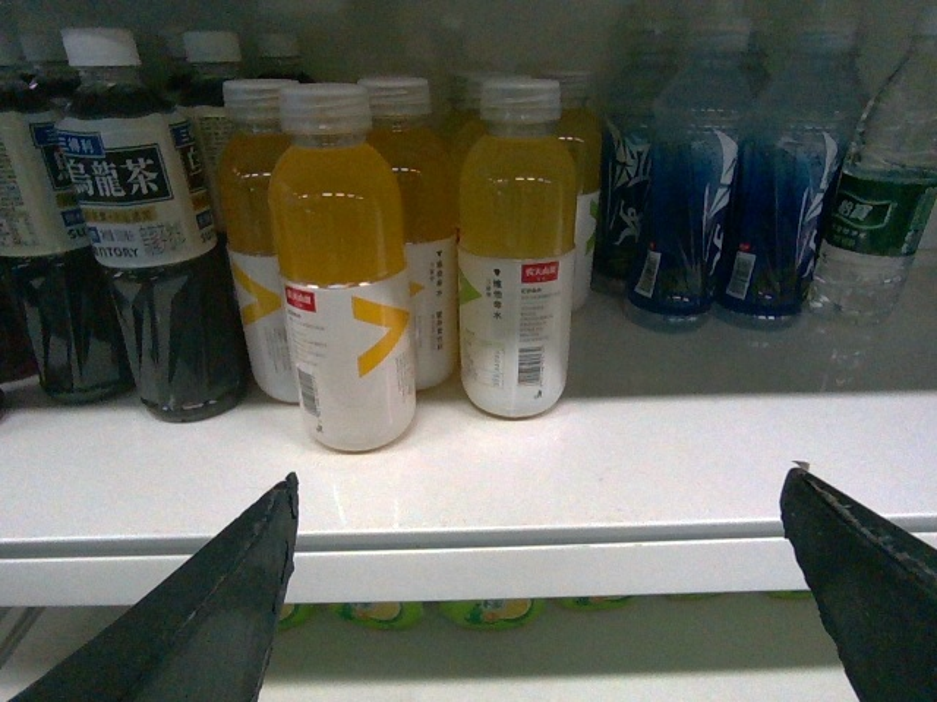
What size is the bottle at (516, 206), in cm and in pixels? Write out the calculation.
Actual span ~ 18.5 cm
Edge pixels: (516, 79), (516, 417)
Span in pixels = 417 - 79 = 338 px
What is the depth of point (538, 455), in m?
0.333
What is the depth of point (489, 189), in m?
0.296
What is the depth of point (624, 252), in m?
0.506
